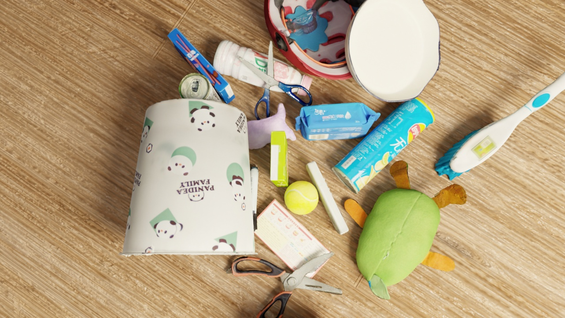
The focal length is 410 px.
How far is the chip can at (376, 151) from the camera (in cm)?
78.8
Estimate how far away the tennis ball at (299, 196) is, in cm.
78.1
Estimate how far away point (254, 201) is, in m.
0.782
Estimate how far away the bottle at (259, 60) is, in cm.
81.7
